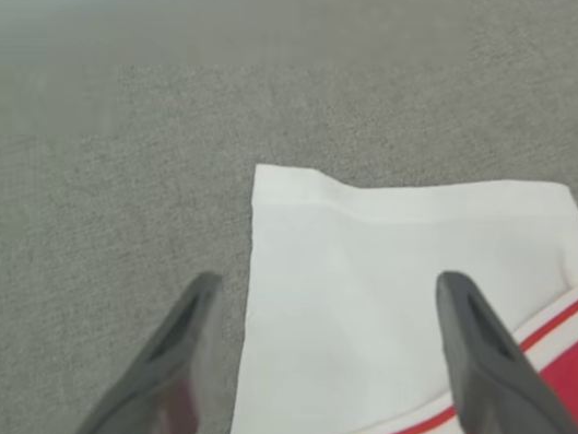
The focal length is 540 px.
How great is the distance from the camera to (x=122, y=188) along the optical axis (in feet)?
0.79

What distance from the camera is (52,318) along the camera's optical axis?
8.58 inches

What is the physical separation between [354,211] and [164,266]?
81 mm

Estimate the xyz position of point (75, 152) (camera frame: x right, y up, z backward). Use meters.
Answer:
(-0.097, 0.030, -0.254)

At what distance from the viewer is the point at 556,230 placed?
20.6 centimetres

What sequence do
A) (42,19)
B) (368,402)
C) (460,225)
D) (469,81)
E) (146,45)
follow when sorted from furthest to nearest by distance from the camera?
(42,19) > (146,45) > (469,81) > (460,225) > (368,402)

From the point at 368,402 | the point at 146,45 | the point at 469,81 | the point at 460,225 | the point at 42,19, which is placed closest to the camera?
the point at 368,402

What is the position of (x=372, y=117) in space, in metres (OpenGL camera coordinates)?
(0.039, 0.046, -0.249)

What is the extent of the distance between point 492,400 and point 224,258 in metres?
0.16

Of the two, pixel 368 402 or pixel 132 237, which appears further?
pixel 132 237

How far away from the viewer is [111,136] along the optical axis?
10.09 inches

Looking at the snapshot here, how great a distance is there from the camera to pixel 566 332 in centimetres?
19.0

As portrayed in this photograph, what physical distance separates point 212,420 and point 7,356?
8.5 centimetres

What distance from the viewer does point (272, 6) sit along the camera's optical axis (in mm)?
295

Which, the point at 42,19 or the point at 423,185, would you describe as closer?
the point at 423,185

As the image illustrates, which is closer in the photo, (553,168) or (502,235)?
(502,235)

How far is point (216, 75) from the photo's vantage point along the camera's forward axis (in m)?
0.27

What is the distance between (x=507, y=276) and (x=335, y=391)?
7.9 centimetres

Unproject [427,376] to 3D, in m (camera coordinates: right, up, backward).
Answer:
(0.050, -0.058, -0.190)

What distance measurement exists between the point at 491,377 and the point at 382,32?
235 mm

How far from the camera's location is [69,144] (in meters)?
0.26

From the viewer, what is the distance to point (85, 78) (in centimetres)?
27.8

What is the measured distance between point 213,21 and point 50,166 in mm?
114
